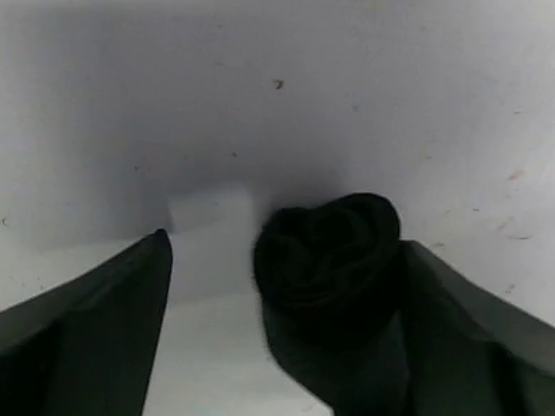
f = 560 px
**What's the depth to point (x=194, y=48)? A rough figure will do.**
13 cm

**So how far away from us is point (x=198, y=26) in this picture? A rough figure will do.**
12 cm

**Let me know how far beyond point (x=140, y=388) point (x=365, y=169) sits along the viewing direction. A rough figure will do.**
4 cm

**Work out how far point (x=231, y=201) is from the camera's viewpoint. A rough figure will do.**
16 cm

